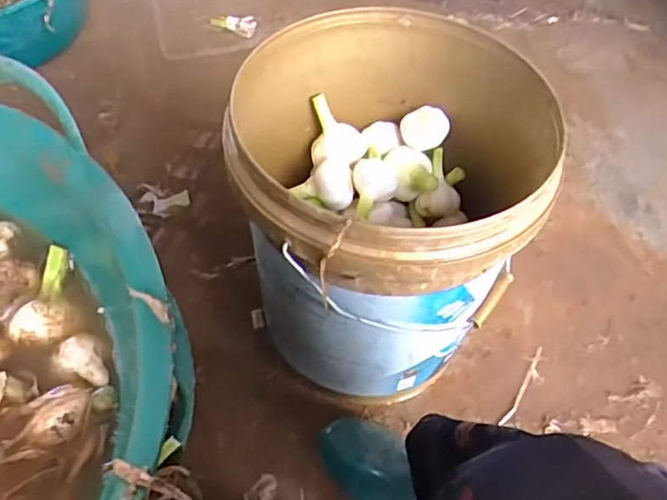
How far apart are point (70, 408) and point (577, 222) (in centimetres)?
94.0

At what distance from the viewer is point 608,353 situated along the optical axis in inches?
36.84

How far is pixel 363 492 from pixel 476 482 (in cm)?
36.5

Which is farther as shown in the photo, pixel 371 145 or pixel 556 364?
pixel 556 364

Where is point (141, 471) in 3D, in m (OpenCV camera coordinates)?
(-0.109, 0.126, 0.343)

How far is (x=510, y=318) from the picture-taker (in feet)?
3.054

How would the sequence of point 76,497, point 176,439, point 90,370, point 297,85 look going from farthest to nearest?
point 297,85
point 176,439
point 90,370
point 76,497

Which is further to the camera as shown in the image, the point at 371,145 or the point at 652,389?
the point at 652,389

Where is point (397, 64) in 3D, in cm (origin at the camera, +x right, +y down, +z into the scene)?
(7.7, -22.3, 72.1)

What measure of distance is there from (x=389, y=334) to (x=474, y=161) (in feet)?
0.823

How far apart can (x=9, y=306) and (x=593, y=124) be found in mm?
1173

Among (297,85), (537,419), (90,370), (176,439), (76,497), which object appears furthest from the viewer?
(537,419)

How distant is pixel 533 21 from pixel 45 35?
1117 millimetres

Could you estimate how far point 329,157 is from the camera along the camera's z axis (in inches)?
28.19

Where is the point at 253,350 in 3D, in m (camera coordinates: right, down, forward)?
(-0.108, 0.137, 0.818)

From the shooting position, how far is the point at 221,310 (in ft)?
2.857

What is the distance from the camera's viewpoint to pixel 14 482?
1.382 feet

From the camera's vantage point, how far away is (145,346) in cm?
40.4

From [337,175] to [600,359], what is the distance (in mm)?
532

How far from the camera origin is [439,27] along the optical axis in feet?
2.209

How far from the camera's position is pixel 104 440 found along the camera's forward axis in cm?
44.1

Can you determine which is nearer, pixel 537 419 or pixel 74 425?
pixel 74 425

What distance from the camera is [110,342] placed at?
19.02 inches
